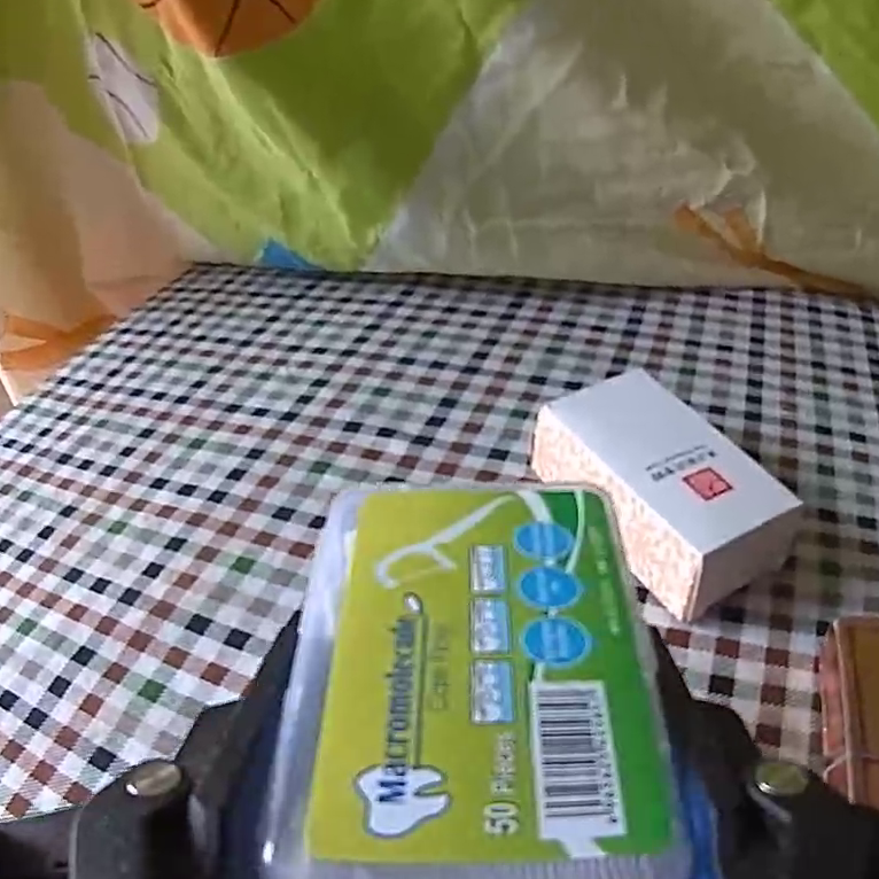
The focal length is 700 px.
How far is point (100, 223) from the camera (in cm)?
38.3
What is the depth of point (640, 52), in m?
0.254
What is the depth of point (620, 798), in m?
0.076
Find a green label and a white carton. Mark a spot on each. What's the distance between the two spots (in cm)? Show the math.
Green label: pixel (489, 724), depth: about 8.5 cm
White carton: pixel (706, 516), depth: about 17.6 cm
Offset in the image plane: about 6.3 cm
Depth offset = 17.6 - 8.5 = 9.1 cm
Total distance = sqrt(offset in the image plane^2 + depth offset^2) = sqrt(6.3^2 + 9.1^2) = 11.1 cm
